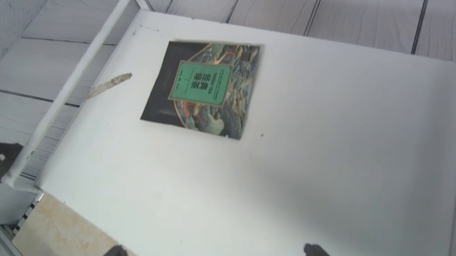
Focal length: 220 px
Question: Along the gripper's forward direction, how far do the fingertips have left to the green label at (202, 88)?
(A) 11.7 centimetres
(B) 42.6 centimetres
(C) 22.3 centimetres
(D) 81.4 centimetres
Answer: (A) 11.7 centimetres

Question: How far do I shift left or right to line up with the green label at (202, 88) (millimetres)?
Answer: Left: 13 millimetres

